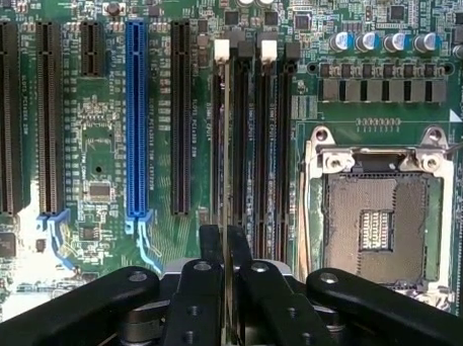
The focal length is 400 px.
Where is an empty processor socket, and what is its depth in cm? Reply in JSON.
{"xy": [374, 227], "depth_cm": 19.4}
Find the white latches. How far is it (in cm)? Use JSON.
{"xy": [221, 51], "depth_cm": 17.2}
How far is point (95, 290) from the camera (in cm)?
9.3
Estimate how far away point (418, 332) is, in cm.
8.1
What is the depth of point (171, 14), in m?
0.189
